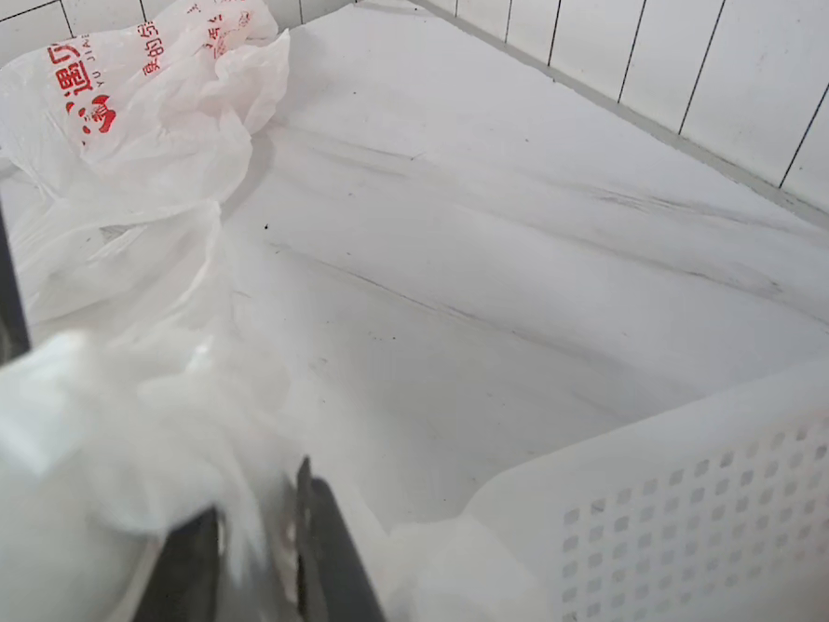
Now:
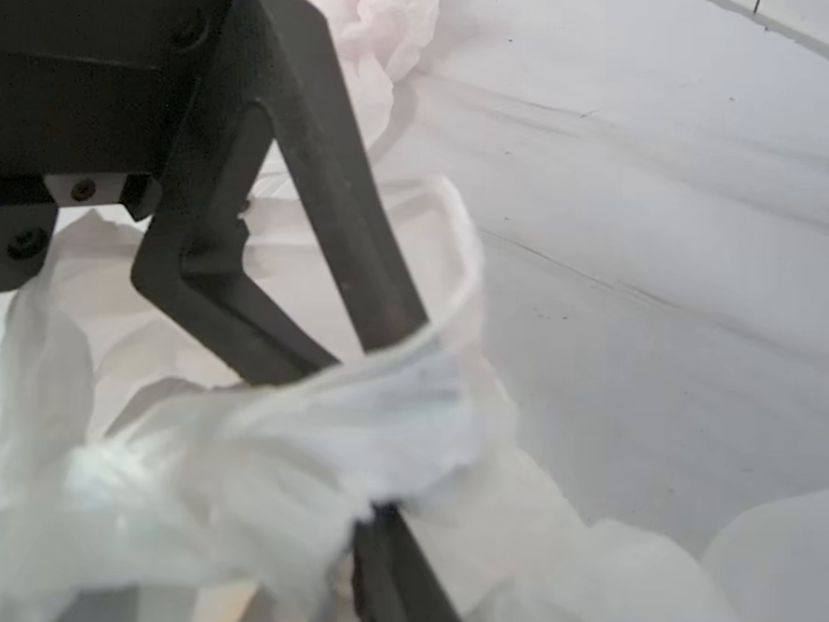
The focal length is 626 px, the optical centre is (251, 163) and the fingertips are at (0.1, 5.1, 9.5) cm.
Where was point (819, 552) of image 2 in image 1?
[543, 505]
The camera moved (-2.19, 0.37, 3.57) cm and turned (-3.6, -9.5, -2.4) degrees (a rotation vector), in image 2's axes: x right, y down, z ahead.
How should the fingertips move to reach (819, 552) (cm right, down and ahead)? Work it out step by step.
Same point in image 1: (543, 505)
Lens distortion: small
Corrected for the turn = (543, 505) rotated by (3.6, 9.5, 2.4) degrees = (653, 500)
Shift in x = 653 - 819 = -166 px
Pixels from centre = 653 - 251 = 402 px
Depth = (focal length * move right - pixels from centre * move ahead) / shift = (626 * (-2.19) - 402 * 3.57) / (-166) = (-1370.94 - 1435.14) / (-166) = -2806.08 / (-166) = 16.9 cm
Right of the camera ≈ 15.4 cm
Down from the camera ≈ 9.8 cm
Offset = (right, down, depth) - fingertips = (15.4, 9.8, 16.9) - (0.1, 5.1, 9.5) = (15.3, 4.7, 7.4) cm
Would closing now pinch that exact spot? no
